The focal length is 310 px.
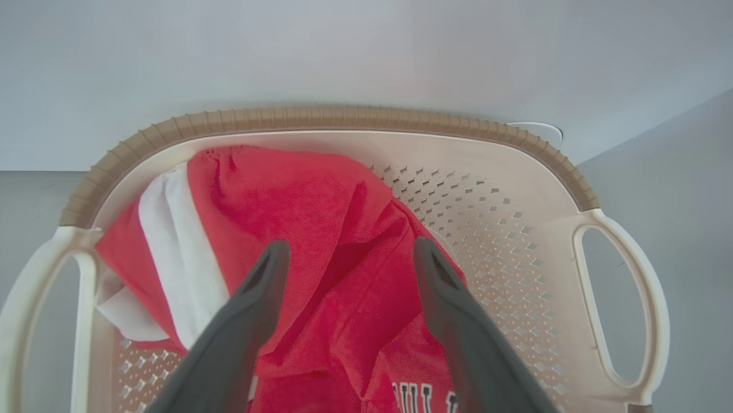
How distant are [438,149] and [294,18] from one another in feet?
0.441

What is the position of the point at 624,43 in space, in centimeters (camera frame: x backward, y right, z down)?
(-17.8, 14.7, -9.2)

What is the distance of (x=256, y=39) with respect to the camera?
0.481 ft

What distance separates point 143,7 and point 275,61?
0.060 m

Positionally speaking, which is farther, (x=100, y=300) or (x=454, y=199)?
(x=454, y=199)

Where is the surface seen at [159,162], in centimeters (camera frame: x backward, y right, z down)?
(-17.0, -11.7, -2.5)

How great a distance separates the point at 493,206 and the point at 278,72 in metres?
0.173

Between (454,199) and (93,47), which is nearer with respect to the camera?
(93,47)

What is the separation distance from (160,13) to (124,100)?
75mm

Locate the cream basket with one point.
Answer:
(516,159)

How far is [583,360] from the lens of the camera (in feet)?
0.602

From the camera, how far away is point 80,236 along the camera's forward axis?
0.476 ft

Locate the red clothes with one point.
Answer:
(325, 229)

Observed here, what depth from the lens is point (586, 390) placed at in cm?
18.1

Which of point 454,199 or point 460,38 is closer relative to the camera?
point 460,38

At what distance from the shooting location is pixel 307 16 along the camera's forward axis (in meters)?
0.138

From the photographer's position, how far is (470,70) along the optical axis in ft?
0.616

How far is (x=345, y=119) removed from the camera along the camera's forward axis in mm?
208

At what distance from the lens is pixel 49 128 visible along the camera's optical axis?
188 millimetres
